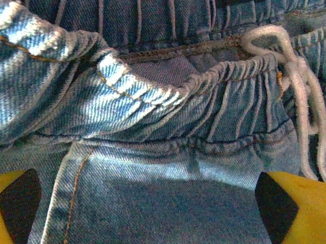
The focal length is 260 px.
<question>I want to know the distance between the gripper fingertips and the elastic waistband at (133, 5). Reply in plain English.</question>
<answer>8.4 centimeters, roughly.</answer>
